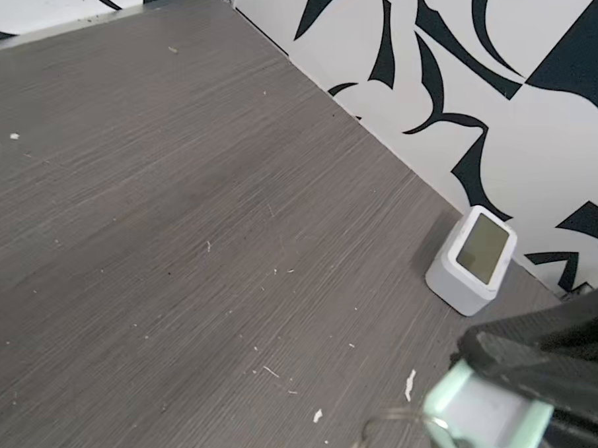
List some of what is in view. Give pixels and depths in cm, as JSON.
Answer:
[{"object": "small white clock", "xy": [474, 262], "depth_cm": 52.1}, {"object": "mint-green tag", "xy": [487, 433], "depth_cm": 9.6}]

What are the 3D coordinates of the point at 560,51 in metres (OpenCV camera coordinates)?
(0.318, -0.193, 0.551)

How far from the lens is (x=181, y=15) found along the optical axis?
0.678m

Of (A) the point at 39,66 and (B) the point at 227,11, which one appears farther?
(B) the point at 227,11

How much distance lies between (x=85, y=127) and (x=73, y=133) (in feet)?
0.052

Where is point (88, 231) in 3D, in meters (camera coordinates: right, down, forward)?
(-0.196, 0.009, 0.421)

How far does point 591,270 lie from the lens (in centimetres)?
63.9

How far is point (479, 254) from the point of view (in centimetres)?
53.2

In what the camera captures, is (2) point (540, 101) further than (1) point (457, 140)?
No

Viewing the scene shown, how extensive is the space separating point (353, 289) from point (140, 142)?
28.2cm

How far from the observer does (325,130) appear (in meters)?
0.642

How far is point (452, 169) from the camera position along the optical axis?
70.0 cm

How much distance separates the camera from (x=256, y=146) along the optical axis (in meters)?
0.570

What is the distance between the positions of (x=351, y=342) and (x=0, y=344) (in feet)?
1.001

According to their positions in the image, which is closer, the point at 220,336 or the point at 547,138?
the point at 220,336

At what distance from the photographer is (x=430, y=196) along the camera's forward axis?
64.0 centimetres

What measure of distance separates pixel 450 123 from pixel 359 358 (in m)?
0.388

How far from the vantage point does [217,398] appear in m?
0.370
